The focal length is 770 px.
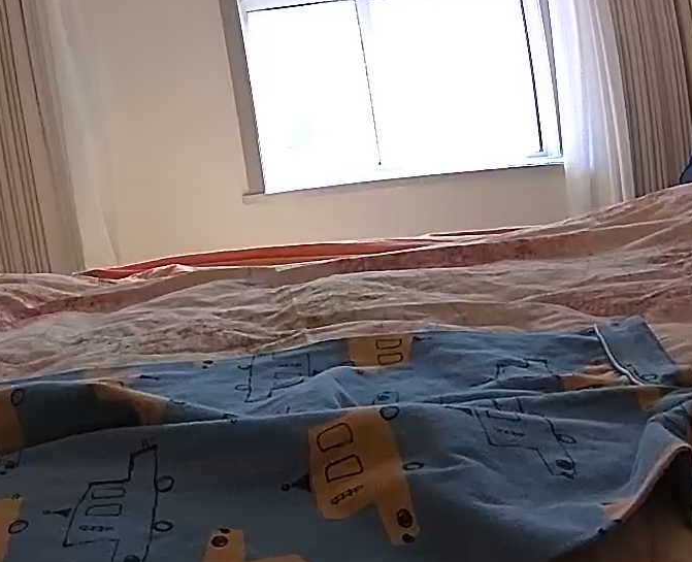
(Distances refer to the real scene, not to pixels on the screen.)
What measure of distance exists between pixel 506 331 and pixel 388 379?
0.401 ft

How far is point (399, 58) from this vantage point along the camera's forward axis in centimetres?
361.3

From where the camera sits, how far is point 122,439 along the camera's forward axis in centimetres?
37.4

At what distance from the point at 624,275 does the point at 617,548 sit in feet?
1.395

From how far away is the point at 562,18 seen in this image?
9.628 feet

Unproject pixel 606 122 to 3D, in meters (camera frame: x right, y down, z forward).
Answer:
(1.025, -0.640, 2.863)

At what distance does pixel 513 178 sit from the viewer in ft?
10.072

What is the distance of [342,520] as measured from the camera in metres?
0.308

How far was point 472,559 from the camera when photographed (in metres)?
0.265

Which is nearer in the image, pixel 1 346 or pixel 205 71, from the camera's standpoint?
pixel 1 346

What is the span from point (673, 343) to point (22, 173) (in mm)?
2731

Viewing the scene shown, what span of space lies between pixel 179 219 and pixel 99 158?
1.307 ft

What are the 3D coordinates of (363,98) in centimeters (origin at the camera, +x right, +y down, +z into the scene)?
(10.0, -87.0, 361.4)

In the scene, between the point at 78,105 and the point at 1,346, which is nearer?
the point at 1,346

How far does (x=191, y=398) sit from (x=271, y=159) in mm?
2708

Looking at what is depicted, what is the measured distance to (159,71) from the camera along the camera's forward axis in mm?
2898

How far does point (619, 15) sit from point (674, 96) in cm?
38.0

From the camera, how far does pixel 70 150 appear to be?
2.749 meters

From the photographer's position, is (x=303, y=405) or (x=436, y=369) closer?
(x=303, y=405)

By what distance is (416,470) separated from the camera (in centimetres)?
30.7

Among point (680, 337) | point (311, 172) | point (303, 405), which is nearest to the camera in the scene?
point (303, 405)

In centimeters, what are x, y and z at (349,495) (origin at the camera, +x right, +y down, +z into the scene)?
(0.2, 9.0, 31.9)

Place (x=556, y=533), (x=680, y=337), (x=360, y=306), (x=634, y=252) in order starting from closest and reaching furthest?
(x=556, y=533)
(x=680, y=337)
(x=360, y=306)
(x=634, y=252)
